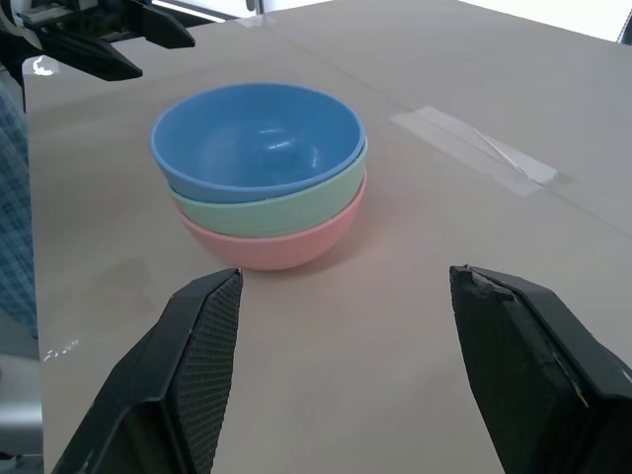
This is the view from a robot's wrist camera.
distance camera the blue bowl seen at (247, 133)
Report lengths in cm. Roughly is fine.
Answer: Roughly 30 centimeters from the viewpoint.
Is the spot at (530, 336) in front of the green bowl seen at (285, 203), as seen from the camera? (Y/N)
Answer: Y
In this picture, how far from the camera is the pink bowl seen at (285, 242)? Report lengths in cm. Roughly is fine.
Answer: The pink bowl seen at (285, 242) sits about 23 centimeters away.
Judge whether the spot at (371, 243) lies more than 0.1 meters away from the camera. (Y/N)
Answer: Y
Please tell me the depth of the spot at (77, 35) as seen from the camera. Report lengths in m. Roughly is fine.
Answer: 0.31 meters from the camera.
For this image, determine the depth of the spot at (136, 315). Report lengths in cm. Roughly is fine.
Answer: About 25 centimeters from the camera.
